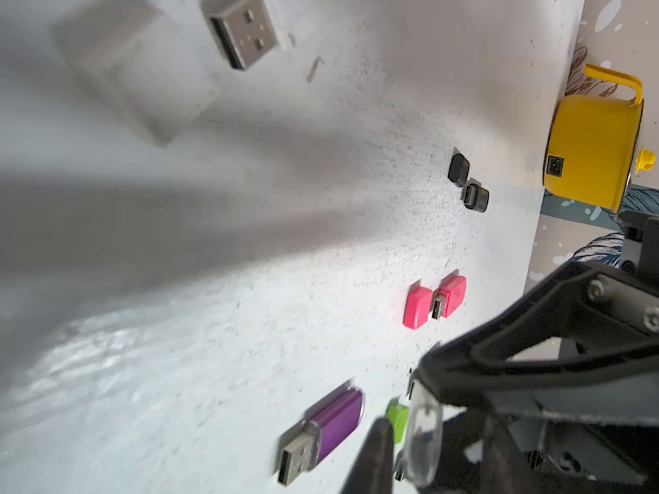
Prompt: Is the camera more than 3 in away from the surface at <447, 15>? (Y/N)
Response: Y.

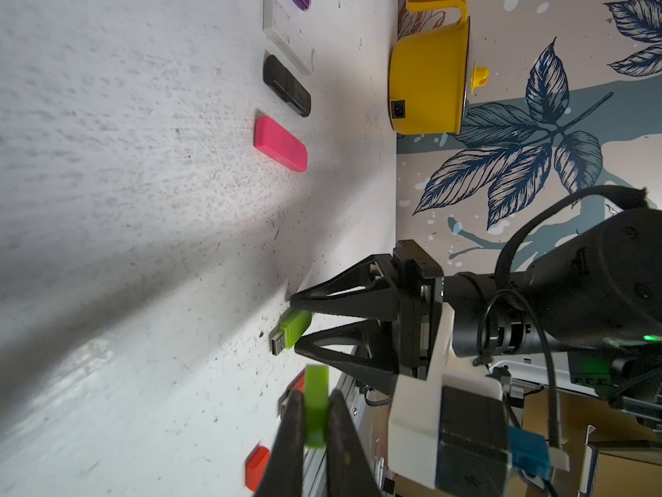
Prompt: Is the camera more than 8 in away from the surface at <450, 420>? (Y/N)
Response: N.

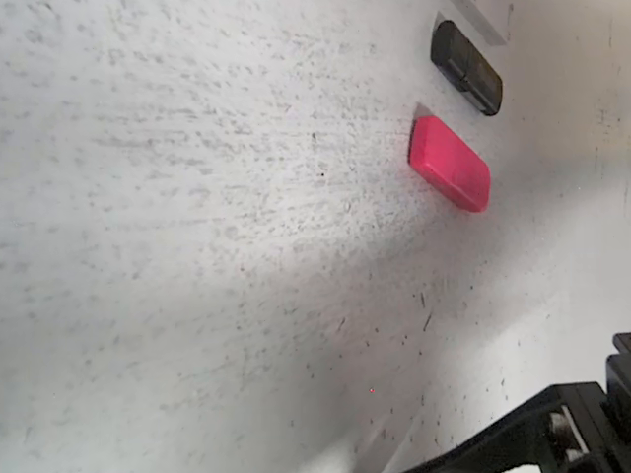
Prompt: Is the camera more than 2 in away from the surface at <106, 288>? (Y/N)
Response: Y.

